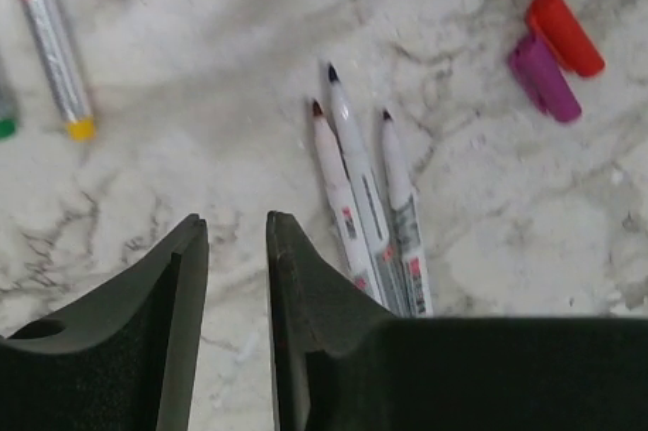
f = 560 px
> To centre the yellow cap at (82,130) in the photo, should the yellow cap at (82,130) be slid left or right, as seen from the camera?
right
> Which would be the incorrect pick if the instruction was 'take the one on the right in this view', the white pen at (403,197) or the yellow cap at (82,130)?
the yellow cap
